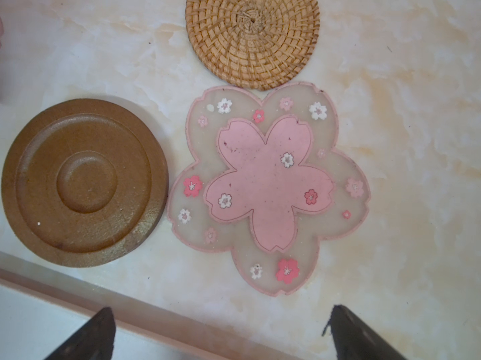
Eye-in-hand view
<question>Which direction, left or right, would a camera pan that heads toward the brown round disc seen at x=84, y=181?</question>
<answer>left</answer>
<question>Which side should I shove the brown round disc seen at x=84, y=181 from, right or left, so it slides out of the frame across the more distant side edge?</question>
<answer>left</answer>
